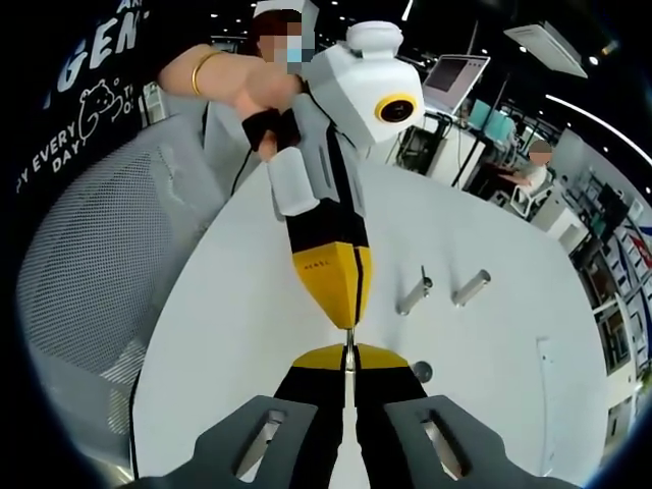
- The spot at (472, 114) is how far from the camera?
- 127.3 cm
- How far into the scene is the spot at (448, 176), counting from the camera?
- 184.6 cm
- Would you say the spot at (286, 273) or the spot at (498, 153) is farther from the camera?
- the spot at (498, 153)
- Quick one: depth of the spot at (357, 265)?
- 12.8 cm
